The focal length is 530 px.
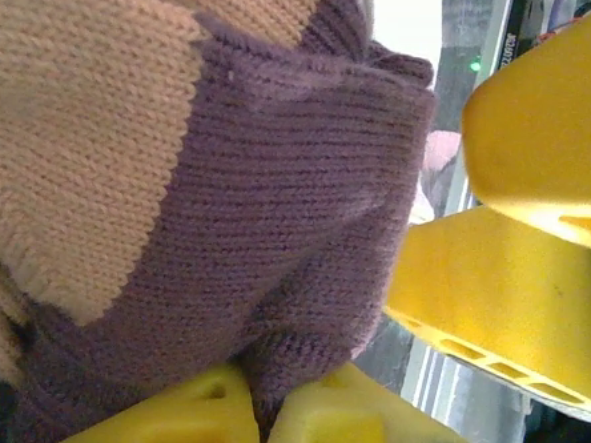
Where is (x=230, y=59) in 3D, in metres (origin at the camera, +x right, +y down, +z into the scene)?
(-0.007, -0.017, 0.054)

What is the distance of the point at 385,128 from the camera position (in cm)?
7.2

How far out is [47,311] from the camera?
68mm

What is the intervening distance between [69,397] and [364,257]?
0.047 meters

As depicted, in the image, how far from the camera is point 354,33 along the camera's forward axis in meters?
0.067

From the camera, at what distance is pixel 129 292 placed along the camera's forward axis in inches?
2.56

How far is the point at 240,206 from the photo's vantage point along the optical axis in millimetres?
63

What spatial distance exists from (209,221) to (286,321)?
0.021 meters

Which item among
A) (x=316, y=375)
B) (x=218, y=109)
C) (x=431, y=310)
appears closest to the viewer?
(x=218, y=109)

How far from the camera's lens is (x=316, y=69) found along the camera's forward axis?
0.061 meters

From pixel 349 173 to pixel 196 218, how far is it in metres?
0.022

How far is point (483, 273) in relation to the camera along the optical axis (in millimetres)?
130

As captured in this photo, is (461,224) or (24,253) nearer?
(24,253)

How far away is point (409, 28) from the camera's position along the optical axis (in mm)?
197

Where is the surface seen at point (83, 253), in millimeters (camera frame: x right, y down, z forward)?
(-25, 4, 61)

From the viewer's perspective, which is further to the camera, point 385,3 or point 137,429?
point 385,3

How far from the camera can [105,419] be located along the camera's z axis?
0.076 metres

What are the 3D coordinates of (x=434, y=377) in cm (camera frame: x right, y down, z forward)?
(8.5, 9.6, 33.3)

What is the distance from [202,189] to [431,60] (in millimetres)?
192

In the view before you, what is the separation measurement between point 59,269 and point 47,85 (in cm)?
2.3

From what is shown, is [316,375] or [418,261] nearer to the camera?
[316,375]

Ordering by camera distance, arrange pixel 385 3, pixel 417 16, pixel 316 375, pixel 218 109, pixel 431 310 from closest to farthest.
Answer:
pixel 218 109 < pixel 316 375 < pixel 431 310 < pixel 385 3 < pixel 417 16
